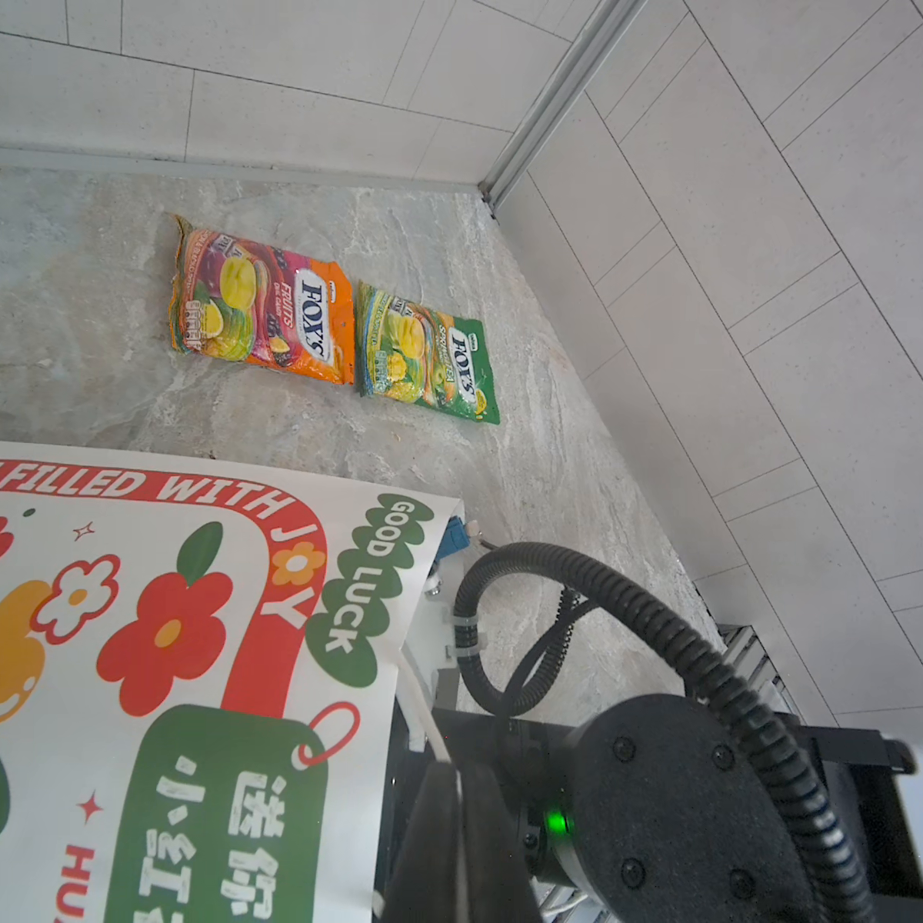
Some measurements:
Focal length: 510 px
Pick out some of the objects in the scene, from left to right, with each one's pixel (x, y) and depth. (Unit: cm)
- orange candy bag: [234, 298], 44.7 cm
- green candy bag: [408, 351], 55.0 cm

